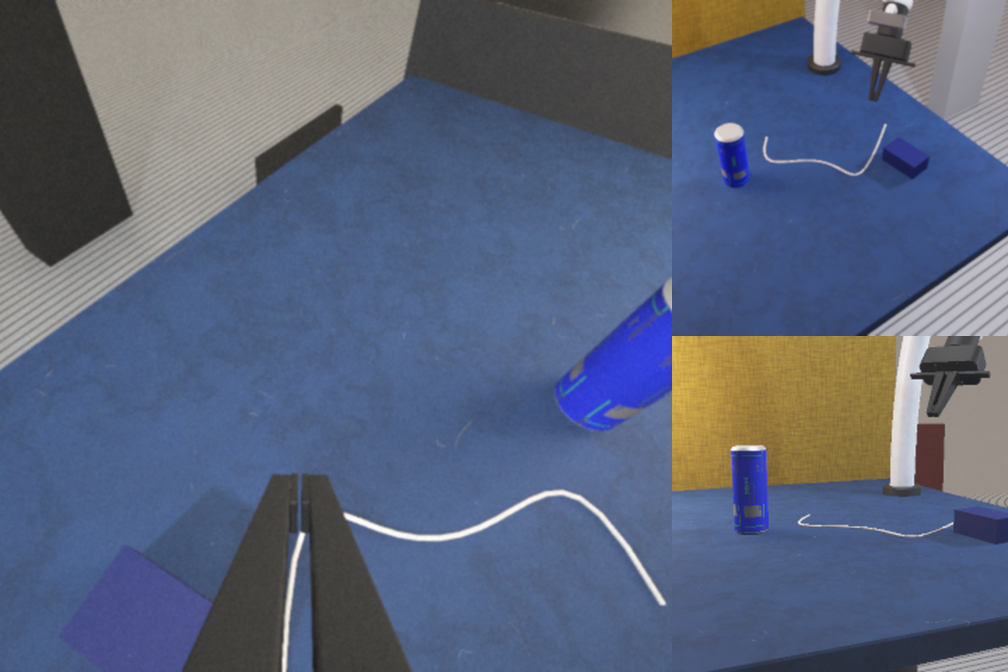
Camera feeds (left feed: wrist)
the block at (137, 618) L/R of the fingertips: left
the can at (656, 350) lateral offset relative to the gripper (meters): right by 0.223
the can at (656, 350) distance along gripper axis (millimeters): 134
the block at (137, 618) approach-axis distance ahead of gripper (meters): 0.080
